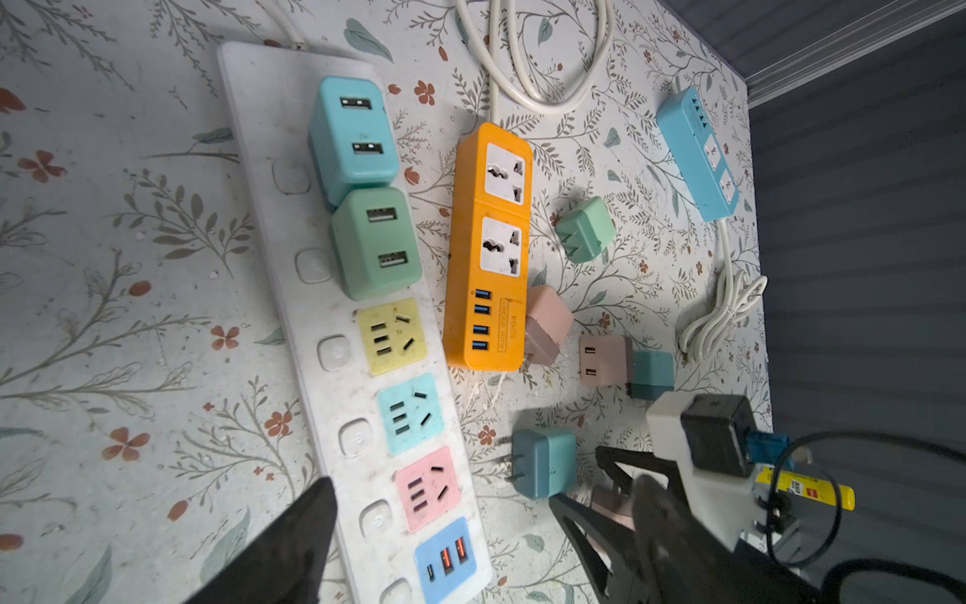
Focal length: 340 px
If the gripper were to line up with the white power strip at (273, 78), would it shift left or right?
left

Estimate depth: the white power strip at (273, 78). Give it in cm. Spell it out.
sixteen centimetres

How far ahead along the tool axis is the pastel teal cube plug at (585, 229) from the TCP? Give it in cm. Spell it out.
twenty-two centimetres

